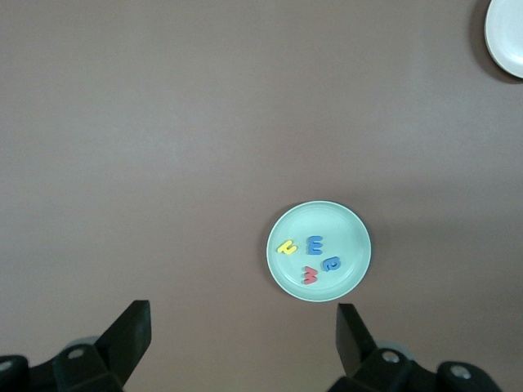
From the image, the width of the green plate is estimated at 200 millimetres.
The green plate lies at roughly 619 millimetres from the camera.
